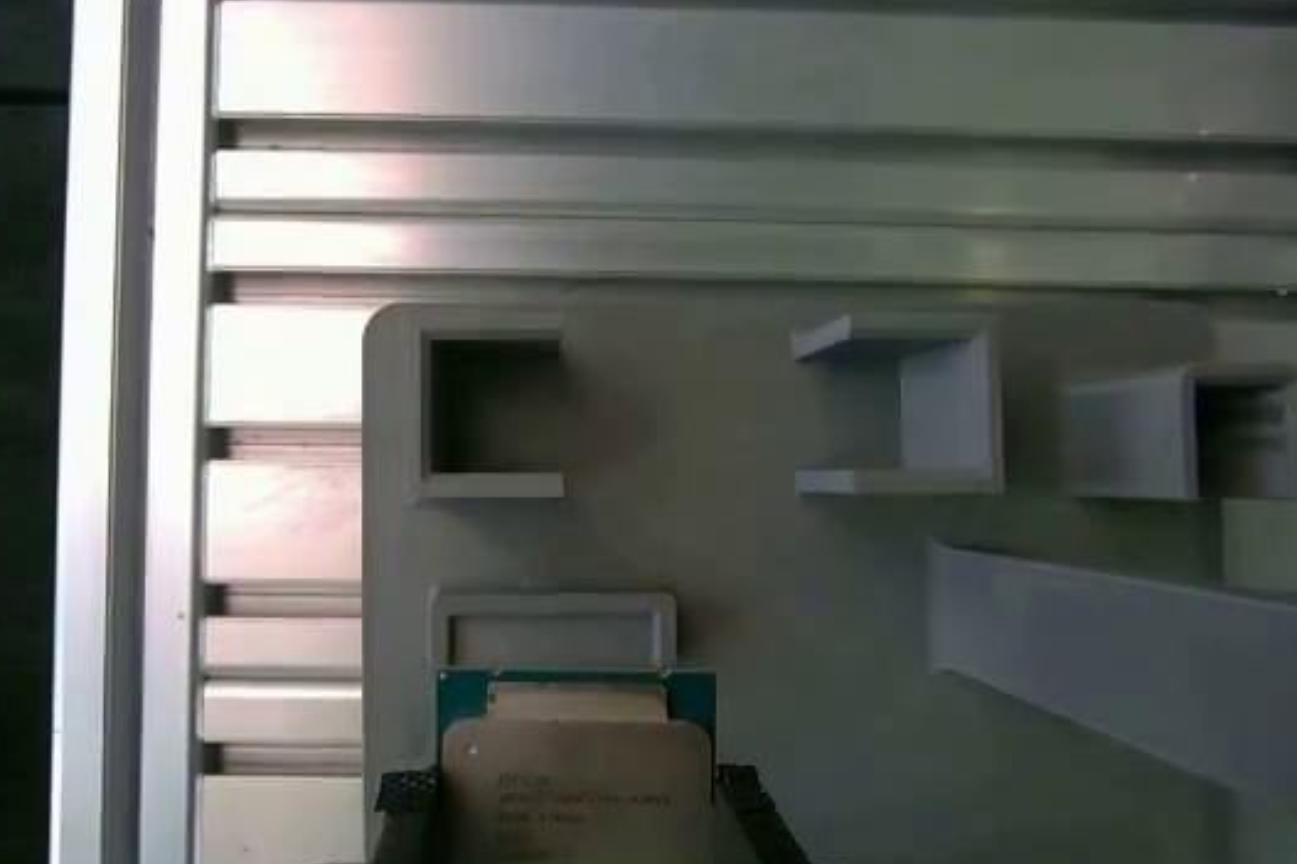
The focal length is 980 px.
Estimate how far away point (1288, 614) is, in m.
0.135
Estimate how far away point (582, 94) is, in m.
0.253
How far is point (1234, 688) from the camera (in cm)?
14.6
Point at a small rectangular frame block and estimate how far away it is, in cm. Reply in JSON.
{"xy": [948, 454], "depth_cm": 22.1}
